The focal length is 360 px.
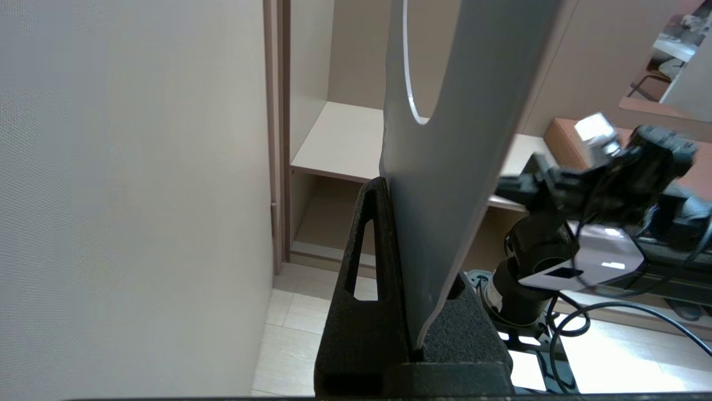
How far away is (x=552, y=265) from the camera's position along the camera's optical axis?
0.45m

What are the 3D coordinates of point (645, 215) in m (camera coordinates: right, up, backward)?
(0.307, -0.012, -0.382)

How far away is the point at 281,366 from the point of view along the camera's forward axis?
1.01 metres

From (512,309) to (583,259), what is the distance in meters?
0.13

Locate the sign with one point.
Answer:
(444,167)

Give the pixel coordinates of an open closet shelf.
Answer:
(345,138)

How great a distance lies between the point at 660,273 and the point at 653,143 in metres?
0.18

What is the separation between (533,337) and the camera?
0.54m

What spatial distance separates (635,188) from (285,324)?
0.98 meters

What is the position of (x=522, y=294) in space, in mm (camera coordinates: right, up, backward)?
(229, -126, -502)

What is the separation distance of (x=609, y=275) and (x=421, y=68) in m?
0.95

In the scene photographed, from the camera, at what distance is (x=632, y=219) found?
386mm

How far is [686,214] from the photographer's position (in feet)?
1.29

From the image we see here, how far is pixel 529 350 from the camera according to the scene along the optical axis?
0.54m

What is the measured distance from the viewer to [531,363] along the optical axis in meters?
0.53

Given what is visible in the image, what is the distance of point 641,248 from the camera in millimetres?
433
